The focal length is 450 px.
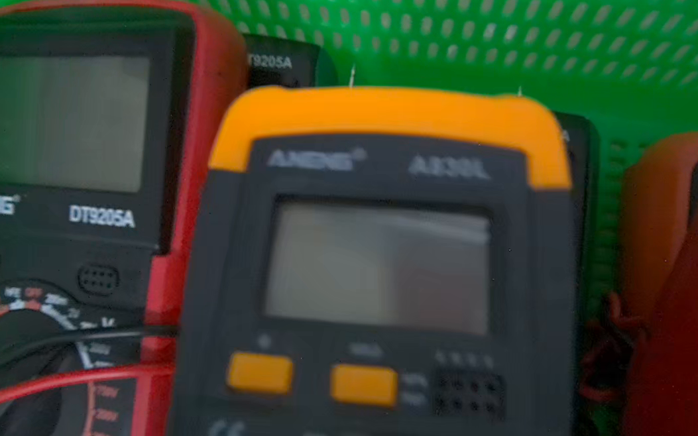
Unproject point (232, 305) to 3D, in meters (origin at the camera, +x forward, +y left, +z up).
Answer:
(0.082, 0.021, -0.015)

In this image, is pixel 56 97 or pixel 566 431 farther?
pixel 56 97

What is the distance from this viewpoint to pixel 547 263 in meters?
0.076

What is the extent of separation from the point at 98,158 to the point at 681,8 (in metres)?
0.173

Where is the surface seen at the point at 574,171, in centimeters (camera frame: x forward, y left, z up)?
(14.5, -7.5, 1.4)

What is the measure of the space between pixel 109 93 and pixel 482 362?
0.115 meters

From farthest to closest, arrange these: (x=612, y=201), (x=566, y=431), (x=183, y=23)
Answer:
1. (x=612, y=201)
2. (x=183, y=23)
3. (x=566, y=431)

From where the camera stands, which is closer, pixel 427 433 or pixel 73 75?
pixel 427 433

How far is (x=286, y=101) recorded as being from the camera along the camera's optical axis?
94mm

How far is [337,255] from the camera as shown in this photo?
82 millimetres

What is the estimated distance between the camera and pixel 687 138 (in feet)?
0.457

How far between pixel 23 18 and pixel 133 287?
0.085 m

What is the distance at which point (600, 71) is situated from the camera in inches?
6.45

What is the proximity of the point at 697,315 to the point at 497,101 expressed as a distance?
0.058 m

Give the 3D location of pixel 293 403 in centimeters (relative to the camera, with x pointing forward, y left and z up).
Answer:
(7.3, 0.9, -2.9)

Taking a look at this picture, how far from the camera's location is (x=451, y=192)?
0.081m

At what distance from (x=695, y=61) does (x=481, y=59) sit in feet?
0.236

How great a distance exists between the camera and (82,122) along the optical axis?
0.126 meters

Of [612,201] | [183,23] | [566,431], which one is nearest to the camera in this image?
[566,431]

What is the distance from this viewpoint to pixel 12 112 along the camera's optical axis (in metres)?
0.133

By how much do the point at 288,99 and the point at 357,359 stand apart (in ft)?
0.168

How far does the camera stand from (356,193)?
8.4 cm

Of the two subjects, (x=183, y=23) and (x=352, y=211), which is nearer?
(x=352, y=211)
